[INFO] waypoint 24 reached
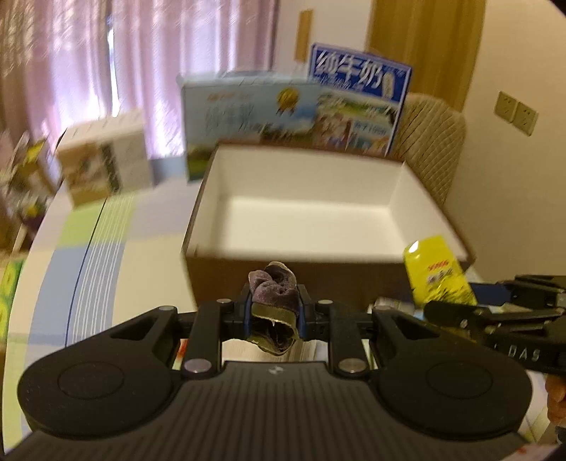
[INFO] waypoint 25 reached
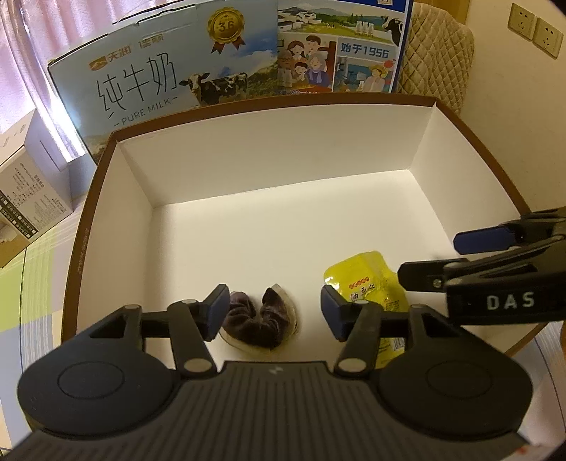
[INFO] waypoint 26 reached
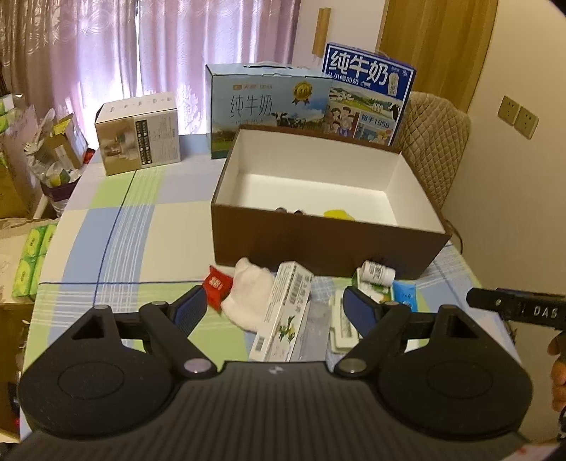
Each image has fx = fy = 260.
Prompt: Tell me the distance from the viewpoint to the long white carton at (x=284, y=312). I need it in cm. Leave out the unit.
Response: 28.5

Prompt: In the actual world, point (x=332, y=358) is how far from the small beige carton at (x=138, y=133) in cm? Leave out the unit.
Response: 52.8

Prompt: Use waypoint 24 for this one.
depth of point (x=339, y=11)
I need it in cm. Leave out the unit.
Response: 57.8

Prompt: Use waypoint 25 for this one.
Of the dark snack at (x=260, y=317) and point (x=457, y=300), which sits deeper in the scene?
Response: dark snack at (x=260, y=317)

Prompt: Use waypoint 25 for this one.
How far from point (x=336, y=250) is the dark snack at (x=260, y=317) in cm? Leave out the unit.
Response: 10.9

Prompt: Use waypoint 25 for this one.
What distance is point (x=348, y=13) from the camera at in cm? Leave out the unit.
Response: 27.1

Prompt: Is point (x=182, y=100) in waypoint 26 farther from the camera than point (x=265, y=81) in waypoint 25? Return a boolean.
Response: true

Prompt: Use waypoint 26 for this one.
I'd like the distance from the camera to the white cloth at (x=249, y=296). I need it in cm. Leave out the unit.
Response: 31.5

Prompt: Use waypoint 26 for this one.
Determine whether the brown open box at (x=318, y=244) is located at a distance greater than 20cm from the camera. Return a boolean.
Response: true

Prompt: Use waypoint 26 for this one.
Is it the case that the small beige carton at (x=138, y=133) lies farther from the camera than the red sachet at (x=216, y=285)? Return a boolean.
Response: true

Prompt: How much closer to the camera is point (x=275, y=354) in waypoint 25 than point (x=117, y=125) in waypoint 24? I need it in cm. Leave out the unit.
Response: 19.4

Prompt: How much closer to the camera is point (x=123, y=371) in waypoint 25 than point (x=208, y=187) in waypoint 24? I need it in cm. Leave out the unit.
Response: 29.6

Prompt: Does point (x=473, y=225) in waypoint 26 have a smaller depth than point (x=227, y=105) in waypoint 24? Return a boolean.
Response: false

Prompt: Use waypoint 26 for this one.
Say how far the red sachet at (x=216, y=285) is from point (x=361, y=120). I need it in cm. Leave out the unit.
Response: 53.6

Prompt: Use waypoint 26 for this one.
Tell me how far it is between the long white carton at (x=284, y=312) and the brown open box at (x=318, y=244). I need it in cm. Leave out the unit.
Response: 10.1

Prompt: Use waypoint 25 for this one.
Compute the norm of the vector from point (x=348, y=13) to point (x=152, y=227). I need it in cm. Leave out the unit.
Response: 38.3

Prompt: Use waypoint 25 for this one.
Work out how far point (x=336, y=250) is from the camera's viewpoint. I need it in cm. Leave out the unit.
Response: 25.7

